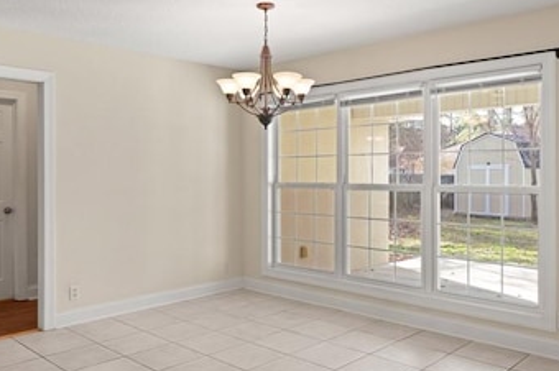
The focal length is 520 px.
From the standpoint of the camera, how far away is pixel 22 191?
552 centimetres

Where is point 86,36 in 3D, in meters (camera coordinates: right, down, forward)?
(-1.62, -1.25, 4.37)

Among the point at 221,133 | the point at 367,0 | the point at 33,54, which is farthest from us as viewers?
the point at 221,133

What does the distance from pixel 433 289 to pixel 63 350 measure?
292 centimetres

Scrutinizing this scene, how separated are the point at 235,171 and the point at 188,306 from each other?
1.59 meters

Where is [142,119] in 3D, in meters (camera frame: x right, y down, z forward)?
(-1.30, -0.63, 4.91)

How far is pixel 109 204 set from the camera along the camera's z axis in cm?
469

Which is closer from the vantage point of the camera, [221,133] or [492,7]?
[492,7]

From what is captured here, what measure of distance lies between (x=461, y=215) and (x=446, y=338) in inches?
38.7

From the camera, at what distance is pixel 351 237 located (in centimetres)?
499

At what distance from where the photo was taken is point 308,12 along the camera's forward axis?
3.67 metres

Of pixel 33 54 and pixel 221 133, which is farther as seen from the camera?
pixel 221 133

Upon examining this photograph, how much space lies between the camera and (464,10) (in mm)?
3662

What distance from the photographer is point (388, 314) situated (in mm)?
4517

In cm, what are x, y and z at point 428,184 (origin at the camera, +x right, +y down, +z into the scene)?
(125, -1, 434)

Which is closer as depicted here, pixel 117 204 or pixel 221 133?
pixel 117 204

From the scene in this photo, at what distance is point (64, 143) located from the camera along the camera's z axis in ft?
14.4

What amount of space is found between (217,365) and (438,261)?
2.00 meters

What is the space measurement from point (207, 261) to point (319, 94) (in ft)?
6.93

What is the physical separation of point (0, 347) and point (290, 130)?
10.9 feet

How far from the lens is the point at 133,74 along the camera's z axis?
15.9 feet

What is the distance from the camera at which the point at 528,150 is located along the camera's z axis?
381 centimetres

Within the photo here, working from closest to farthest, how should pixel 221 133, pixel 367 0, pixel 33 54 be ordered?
pixel 367 0 → pixel 33 54 → pixel 221 133
